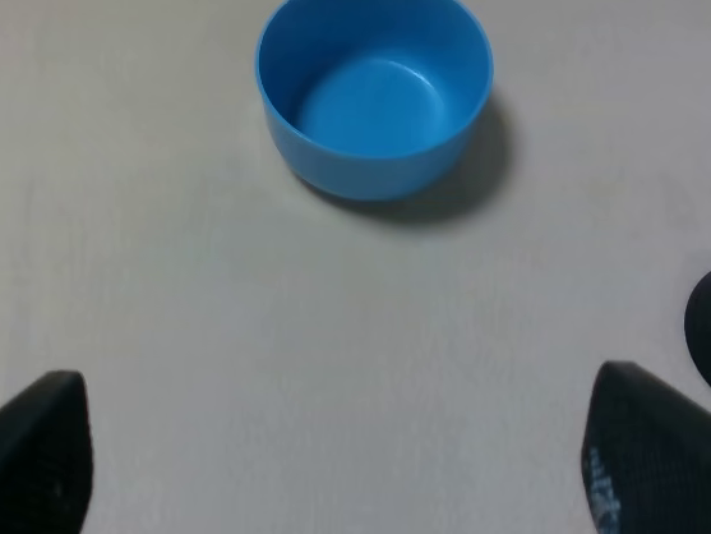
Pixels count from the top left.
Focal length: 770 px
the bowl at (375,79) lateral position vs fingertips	Right by 3.6 cm
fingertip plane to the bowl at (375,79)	33.0 cm
